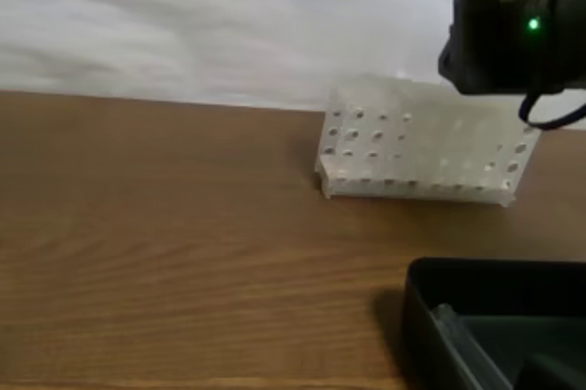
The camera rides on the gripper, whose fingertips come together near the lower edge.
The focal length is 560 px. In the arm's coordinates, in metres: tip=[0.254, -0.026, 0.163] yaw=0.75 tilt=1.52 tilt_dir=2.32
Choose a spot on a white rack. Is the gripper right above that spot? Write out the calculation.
White rack: at (428, 143)
Going straight down, the gripper lands: below the picture
Gap right in the picture ≈ 0.168 m
Gap up in the picture ≈ 0.377 m
Picture right, in the arm's axes = (cos(yaw), sin(yaw)) = (cos(0.75), sin(0.75)) = (0.732, 0.682)
Picture up, in the arm's axes = (-sin(yaw), cos(yaw)) = (-0.682, 0.732)
Move = gap right · picture right + gap up · picture up = 0.168 · (0.732, 0.682) + 0.377 · (-0.682, 0.732) = (-0.134, 0.391) m
New position = tip + move = (0.254, -0.026) + (-0.134, 0.391) = (0.120, 0.365) m
Distance to move = √((-0.134)² + 0.391²) = 0.413 m
Lined up (within 0.02 m)? 0.413 ≥ 0.02, so no
